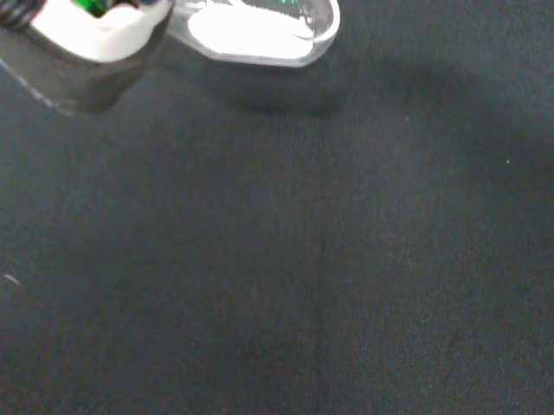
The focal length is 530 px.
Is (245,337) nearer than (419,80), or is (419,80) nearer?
(245,337)

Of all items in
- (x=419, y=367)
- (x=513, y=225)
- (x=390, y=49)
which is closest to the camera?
(x=419, y=367)

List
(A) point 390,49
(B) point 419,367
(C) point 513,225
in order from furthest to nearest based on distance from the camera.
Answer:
(A) point 390,49, (C) point 513,225, (B) point 419,367

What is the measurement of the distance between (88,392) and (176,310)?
34 mm

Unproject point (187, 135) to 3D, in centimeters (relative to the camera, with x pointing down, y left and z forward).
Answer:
(-2.7, 3.3, 19.2)

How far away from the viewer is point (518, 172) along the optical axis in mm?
191

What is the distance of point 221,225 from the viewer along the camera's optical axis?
0.178 m

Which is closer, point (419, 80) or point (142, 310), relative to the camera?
point (142, 310)

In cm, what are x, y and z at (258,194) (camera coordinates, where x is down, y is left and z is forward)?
(-0.5, 0.7, 18.3)

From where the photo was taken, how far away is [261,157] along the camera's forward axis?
0.189m

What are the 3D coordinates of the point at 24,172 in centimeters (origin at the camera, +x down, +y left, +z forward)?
(-1.3, 8.9, 18.6)

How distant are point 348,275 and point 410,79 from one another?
0.275ft

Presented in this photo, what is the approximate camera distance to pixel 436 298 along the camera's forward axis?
0.561 feet

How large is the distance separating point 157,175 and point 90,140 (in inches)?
1.16

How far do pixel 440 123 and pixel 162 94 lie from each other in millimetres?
105

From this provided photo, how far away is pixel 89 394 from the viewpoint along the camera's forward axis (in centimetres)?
15.8

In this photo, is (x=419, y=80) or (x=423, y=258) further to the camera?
(x=419, y=80)

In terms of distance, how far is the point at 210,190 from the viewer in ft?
0.600

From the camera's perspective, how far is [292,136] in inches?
7.60

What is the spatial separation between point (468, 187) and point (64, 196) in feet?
0.462

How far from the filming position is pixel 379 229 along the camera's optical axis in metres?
0.180

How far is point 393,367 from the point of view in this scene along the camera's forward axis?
161mm
